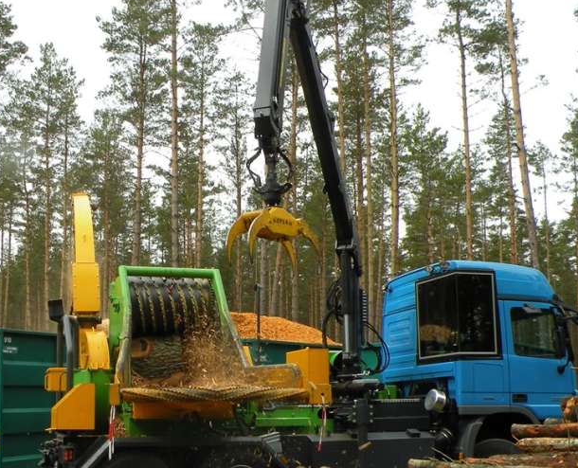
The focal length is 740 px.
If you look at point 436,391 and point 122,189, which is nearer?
point 436,391

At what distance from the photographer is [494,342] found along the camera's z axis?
31.3 feet

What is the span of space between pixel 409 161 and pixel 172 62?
12.6m

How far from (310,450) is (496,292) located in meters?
3.16

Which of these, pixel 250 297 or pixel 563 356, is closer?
pixel 563 356

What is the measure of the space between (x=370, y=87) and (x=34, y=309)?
142 feet

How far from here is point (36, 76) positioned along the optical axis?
34.6 metres

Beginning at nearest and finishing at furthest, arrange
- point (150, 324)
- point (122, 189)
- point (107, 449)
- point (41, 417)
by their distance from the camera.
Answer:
point (107, 449) → point (150, 324) → point (41, 417) → point (122, 189)

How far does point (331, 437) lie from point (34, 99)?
3003cm

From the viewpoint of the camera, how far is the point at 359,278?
10341mm

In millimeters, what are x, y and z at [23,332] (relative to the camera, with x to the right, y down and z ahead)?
(-3857, 1423, 10587)

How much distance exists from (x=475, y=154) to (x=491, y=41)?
565 inches

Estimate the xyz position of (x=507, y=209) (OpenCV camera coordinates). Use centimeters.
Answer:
(1309, -144, 4495)

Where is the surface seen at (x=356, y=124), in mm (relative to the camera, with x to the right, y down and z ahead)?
(2641, -4277, 29119)

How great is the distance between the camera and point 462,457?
8741mm

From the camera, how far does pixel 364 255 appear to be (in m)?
36.7

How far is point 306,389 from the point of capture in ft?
28.4

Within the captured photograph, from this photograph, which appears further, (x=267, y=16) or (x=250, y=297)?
(x=250, y=297)

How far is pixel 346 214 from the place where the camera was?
10378 millimetres

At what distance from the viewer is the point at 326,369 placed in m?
9.24

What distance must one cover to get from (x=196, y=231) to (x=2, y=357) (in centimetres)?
2582

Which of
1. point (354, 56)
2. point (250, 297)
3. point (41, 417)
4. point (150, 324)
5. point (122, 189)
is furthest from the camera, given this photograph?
point (250, 297)

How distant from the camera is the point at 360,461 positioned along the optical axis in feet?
29.3
